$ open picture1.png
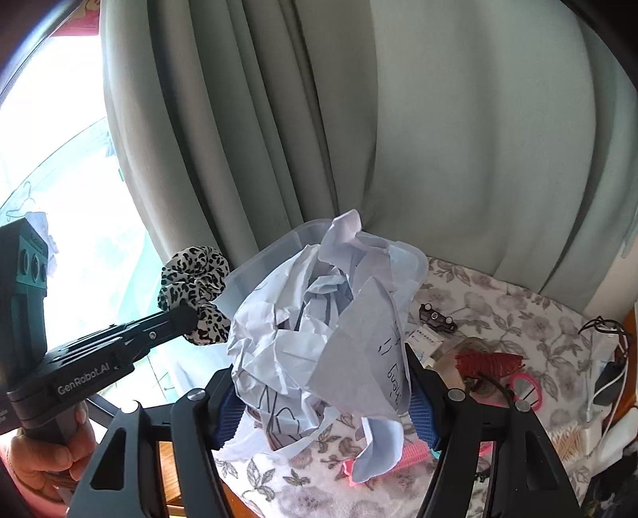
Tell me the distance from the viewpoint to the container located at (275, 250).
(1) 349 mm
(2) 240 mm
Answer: (1)
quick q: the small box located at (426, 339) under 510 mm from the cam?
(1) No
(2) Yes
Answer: (2)
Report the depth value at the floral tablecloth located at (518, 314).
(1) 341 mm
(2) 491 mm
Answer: (1)
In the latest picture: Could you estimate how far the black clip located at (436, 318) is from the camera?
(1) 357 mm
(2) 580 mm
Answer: (1)
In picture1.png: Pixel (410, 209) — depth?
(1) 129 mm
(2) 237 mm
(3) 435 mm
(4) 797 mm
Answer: (3)
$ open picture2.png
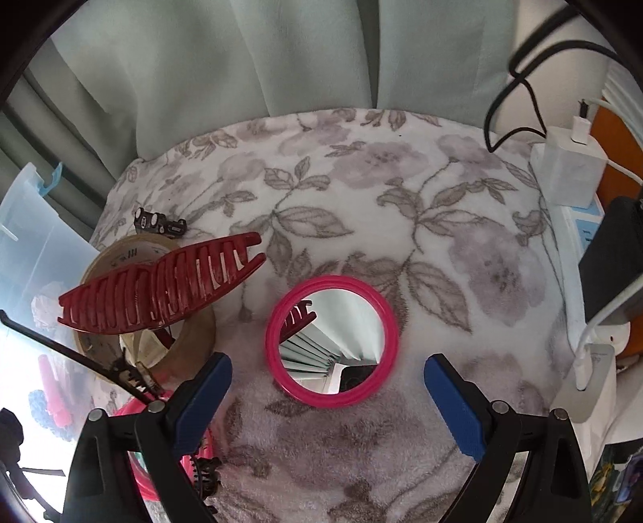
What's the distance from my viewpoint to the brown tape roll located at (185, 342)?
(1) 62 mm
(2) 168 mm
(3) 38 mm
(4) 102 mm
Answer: (4)
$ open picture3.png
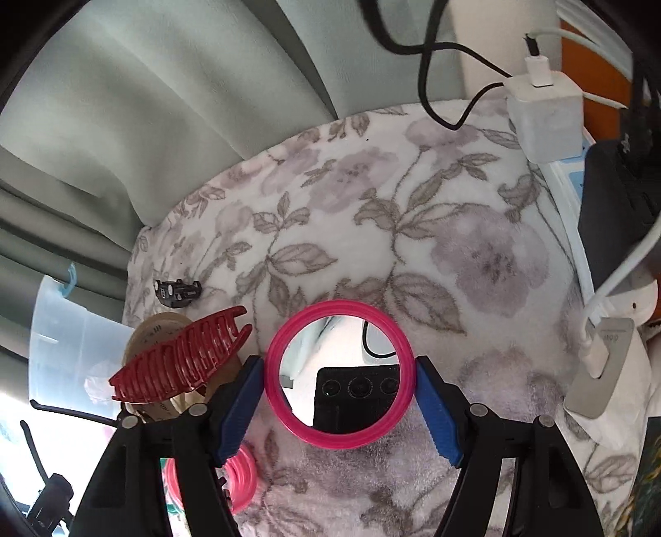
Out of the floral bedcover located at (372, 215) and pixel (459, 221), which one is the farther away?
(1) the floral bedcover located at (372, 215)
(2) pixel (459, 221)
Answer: (1)
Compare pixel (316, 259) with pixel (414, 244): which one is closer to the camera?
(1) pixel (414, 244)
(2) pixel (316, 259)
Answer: (1)
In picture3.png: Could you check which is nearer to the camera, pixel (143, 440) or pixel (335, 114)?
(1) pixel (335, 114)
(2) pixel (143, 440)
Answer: (2)
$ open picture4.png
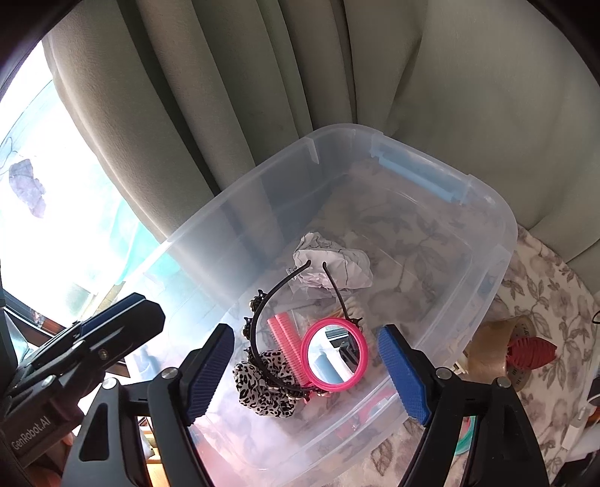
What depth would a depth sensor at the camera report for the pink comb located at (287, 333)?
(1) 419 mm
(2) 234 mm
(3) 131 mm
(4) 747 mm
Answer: (2)
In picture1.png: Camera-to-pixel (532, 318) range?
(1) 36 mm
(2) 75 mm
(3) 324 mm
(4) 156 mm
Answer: (3)
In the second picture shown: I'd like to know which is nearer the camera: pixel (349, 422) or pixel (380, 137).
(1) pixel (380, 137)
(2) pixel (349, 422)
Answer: (2)
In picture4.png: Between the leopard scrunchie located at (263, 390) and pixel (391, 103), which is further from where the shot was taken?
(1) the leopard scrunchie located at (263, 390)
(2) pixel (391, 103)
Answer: (2)
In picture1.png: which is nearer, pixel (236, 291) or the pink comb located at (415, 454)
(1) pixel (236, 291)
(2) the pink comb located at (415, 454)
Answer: (2)
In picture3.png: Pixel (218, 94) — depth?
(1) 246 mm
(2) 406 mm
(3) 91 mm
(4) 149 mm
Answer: (4)
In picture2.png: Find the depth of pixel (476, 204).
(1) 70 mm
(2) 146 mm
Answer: (2)
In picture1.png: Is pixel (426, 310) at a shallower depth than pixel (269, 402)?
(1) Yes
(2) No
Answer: (2)
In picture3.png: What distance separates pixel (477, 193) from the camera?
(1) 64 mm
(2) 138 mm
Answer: (2)
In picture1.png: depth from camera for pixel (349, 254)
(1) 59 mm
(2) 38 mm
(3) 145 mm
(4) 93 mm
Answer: (4)
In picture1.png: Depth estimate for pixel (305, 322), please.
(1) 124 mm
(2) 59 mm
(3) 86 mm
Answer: (3)
